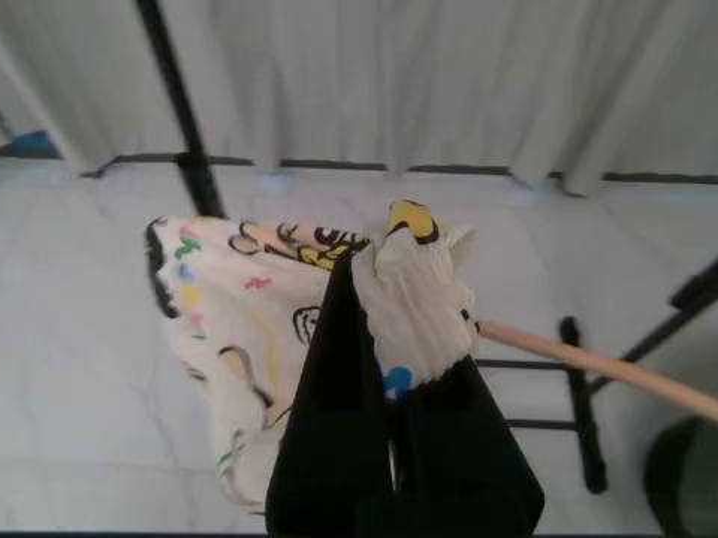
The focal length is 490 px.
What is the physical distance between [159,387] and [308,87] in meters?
0.888

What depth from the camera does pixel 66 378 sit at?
3.784 feet

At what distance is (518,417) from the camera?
1140 millimetres

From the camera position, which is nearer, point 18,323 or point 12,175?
point 18,323

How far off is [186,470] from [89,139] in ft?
3.292

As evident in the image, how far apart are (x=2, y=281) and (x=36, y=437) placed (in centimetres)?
48.2

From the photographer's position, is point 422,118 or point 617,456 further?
point 422,118

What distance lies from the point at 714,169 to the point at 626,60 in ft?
1.849

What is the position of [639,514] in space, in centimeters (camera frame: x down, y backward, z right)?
(51.8, -104.2, 58.8)

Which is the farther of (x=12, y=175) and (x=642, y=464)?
(x=12, y=175)

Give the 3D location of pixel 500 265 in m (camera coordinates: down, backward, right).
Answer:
(-0.009, -1.366, 0.388)

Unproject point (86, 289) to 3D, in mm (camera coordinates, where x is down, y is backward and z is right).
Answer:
(56, -1286, -748)

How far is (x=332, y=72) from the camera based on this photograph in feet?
4.278

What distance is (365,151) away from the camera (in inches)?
58.48

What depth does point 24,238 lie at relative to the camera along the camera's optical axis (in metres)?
1.367

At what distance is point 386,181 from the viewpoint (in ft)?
4.953

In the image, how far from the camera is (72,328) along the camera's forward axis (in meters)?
1.226

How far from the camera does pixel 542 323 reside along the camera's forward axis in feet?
4.173

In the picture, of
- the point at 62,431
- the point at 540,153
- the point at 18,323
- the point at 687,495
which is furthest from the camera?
the point at 540,153

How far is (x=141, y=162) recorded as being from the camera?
5.015 ft

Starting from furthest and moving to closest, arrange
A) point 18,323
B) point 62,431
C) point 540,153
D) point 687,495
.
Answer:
point 540,153
point 18,323
point 62,431
point 687,495

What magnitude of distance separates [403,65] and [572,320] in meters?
0.769

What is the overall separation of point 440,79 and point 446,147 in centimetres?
21.8
